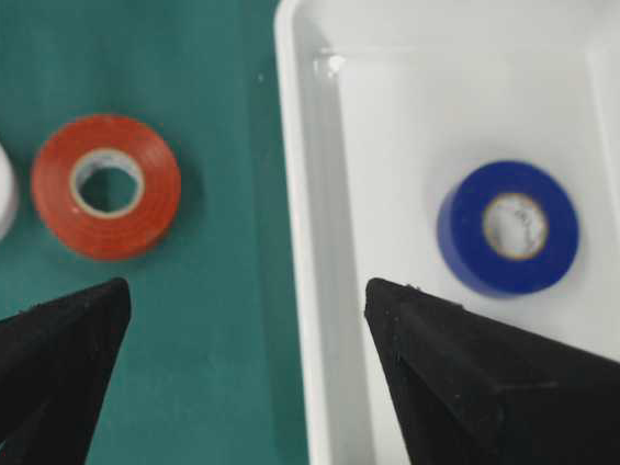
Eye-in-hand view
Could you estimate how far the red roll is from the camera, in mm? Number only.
364
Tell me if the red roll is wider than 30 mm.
Yep
